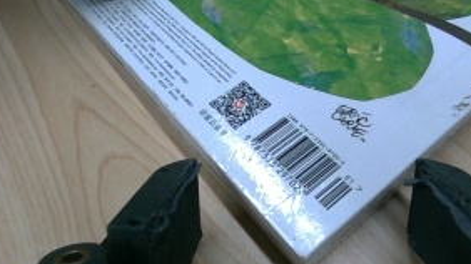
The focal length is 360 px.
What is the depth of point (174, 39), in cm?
13.5
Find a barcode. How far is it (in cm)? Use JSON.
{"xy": [289, 149], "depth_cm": 9.2}
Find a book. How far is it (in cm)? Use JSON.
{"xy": [316, 64], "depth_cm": 10.5}
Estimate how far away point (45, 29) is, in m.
0.160
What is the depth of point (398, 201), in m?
0.111
